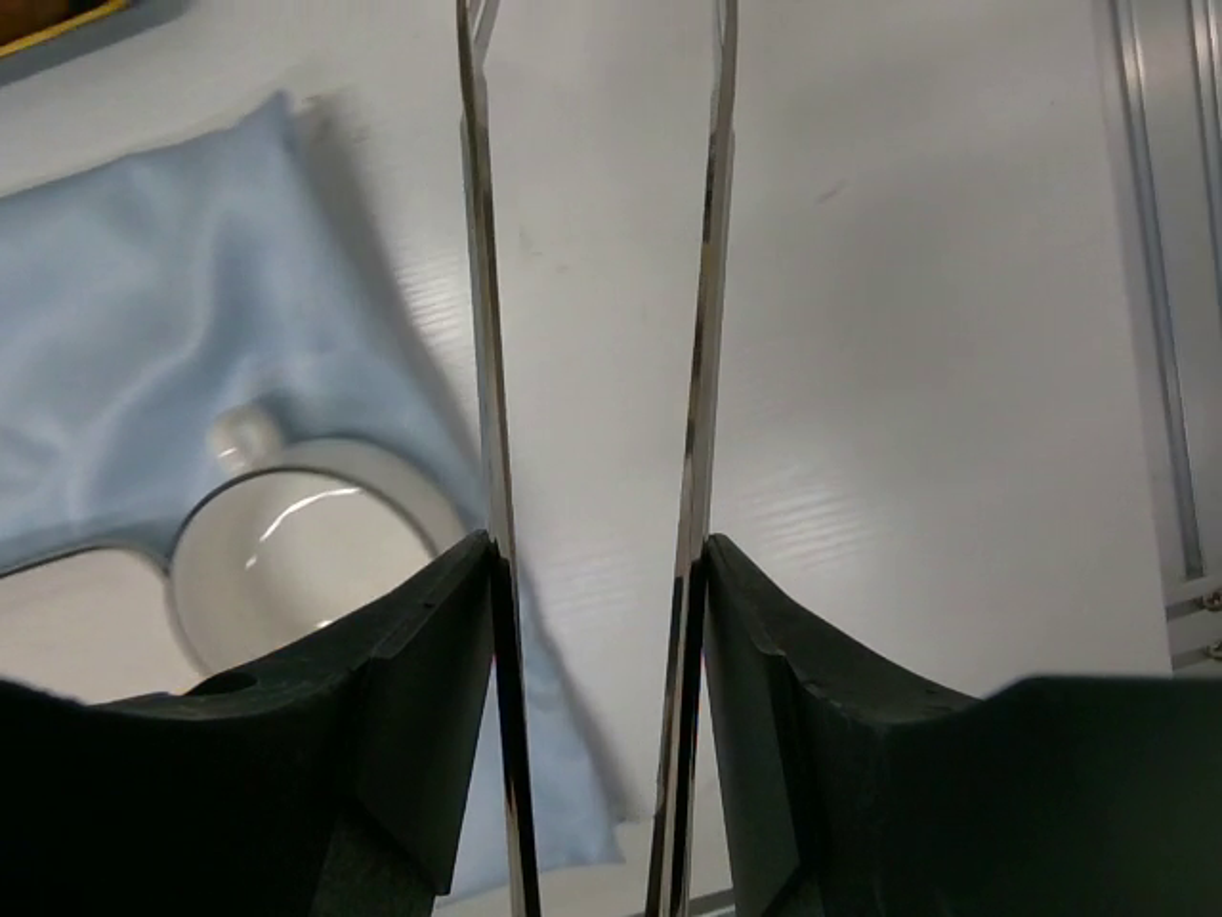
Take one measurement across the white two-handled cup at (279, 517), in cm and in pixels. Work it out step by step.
True size: about 9.1 cm
Endpoints: (171, 572), (396, 459)
Size in the image = sqrt((396 - 171)^2 + (572 - 459)^2) = 252 px
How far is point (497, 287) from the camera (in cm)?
30.2
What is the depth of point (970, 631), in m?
0.35
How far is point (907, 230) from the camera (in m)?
0.30
